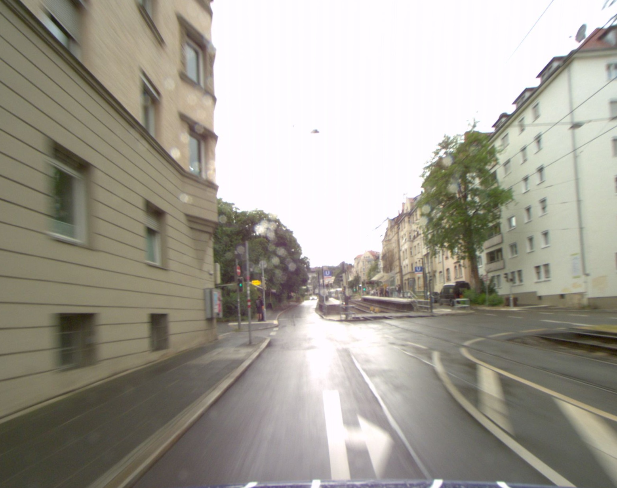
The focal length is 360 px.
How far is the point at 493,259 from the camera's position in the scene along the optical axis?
44.6m

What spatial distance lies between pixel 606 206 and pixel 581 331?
19010 mm

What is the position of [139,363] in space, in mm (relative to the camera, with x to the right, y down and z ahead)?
(-3696, 2628, 7645)

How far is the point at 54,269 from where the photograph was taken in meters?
5.70

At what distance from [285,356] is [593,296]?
2556cm

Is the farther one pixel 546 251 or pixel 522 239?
pixel 522 239

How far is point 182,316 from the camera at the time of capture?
10.3 meters

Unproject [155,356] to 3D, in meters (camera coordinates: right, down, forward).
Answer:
(-3.90, 2.87, 8.92)

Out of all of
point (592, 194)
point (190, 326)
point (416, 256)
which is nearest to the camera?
point (190, 326)

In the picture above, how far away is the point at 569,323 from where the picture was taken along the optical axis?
1479 centimetres

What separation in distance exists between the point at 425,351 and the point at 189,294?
23.6 ft

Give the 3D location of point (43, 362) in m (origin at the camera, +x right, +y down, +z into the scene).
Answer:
(-3.89, 1.76, 5.18)

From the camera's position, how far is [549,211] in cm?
3014

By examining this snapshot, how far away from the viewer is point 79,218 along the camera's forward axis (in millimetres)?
6808

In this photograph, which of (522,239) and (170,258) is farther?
(522,239)

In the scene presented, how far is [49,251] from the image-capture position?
568 centimetres

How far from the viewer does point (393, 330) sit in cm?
1569

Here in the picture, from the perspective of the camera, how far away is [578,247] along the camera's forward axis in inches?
1040

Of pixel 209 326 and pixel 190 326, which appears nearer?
pixel 190 326

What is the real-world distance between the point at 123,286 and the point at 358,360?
561 cm

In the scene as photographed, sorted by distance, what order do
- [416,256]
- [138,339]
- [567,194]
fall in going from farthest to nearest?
[416,256] > [567,194] > [138,339]

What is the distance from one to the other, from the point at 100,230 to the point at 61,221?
26.5 inches

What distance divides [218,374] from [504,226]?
37858 mm
